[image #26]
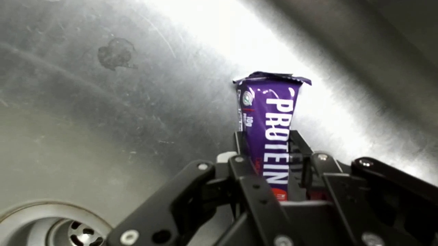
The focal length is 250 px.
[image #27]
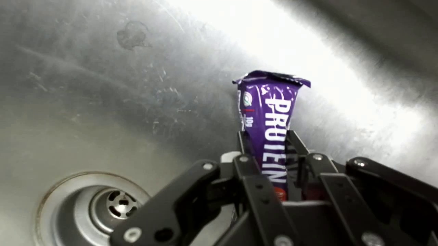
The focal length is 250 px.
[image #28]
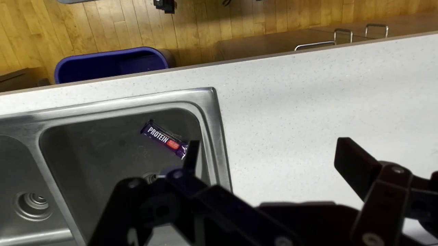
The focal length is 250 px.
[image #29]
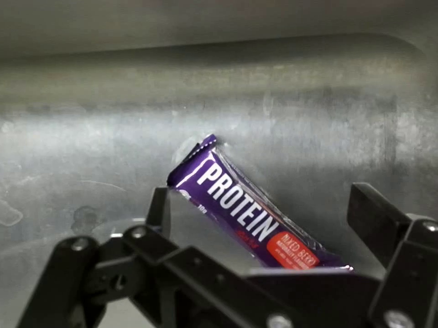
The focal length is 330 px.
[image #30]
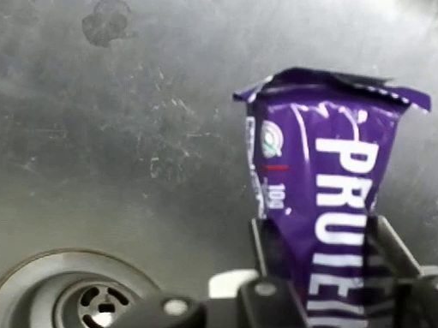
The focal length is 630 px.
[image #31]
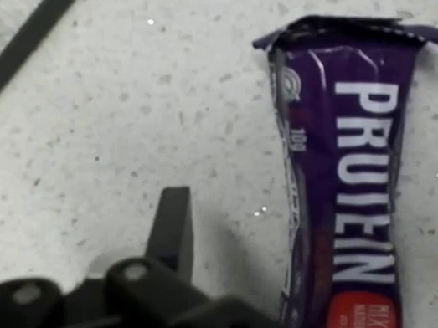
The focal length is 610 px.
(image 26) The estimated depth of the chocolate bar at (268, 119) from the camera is 15.6 cm.
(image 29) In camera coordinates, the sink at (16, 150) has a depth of 22.5 cm.
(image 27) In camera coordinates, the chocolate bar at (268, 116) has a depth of 16.3 cm.
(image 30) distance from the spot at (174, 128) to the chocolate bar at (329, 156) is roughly 15.3 cm
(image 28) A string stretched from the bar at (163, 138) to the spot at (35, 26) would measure 109.3 cm.
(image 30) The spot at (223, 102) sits 30.4 cm from the camera.
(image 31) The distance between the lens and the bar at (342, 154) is 17.4 cm.
